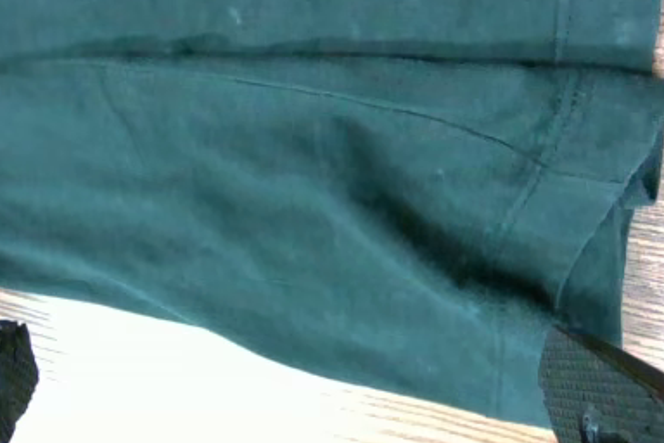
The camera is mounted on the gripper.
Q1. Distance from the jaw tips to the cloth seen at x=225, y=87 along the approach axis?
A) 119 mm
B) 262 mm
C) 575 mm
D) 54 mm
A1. A)

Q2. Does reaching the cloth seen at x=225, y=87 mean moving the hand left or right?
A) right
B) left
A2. B)

